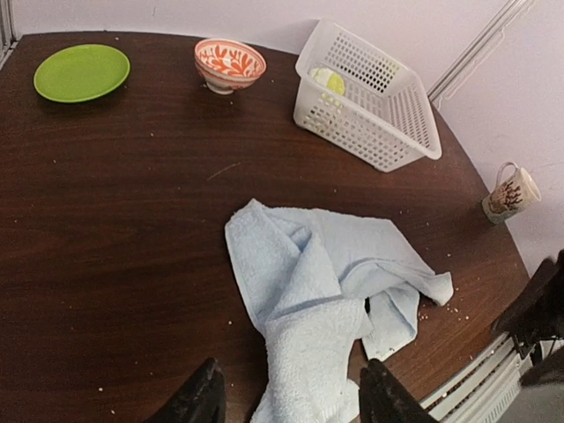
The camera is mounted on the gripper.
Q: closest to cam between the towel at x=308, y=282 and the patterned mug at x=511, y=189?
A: towel
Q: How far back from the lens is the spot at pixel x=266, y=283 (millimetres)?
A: 297
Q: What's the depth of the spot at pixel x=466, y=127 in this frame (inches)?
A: 32.0
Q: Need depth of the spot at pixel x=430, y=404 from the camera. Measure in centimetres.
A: 31.2
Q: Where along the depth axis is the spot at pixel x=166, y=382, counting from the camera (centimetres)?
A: 22.1
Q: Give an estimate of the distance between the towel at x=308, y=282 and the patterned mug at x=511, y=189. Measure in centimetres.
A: 58.5
